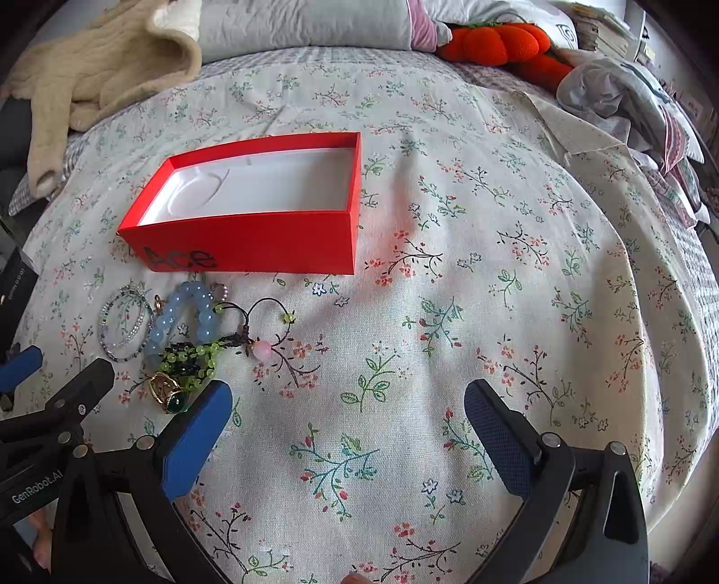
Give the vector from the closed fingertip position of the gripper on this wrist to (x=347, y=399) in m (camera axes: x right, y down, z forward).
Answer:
(-0.004, 0.016, 0.018)

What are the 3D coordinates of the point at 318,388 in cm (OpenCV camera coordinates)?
(-1.9, 4.8, 15.0)

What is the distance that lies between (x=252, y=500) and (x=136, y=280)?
0.681 ft

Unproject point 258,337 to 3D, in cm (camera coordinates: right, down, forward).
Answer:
(-5.9, 2.1, 16.7)

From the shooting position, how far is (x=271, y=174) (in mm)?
187

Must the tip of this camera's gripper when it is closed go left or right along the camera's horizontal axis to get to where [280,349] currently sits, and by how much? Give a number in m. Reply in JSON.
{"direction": "left", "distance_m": 0.045}

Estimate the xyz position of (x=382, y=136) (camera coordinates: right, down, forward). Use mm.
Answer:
(35, -190, 272)

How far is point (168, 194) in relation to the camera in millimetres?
189

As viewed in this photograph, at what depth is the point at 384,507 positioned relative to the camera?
11.8 cm

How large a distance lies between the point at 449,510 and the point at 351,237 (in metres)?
0.167

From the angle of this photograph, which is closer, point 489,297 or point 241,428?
point 241,428

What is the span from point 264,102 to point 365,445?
0.475 metres

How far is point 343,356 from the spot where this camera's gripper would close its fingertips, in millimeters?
33

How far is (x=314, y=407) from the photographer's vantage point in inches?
5.64

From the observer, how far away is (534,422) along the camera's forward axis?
138 mm

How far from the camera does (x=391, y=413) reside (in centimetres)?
14.3

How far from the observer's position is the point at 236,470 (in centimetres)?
12.1

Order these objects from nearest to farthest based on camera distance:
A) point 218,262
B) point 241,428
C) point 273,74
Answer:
point 241,428, point 218,262, point 273,74

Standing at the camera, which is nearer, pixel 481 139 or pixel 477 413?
pixel 477 413

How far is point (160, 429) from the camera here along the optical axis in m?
0.137

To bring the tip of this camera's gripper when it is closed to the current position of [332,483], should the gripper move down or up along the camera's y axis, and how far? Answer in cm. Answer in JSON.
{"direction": "down", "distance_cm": 5.7}

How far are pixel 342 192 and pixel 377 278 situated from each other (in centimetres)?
6.2

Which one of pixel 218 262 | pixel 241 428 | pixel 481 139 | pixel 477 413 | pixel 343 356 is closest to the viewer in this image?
pixel 477 413

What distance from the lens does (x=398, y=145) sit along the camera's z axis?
265 mm

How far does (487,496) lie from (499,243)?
19.0 centimetres

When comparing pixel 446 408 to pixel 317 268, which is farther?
pixel 317 268

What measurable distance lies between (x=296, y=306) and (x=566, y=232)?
268 millimetres
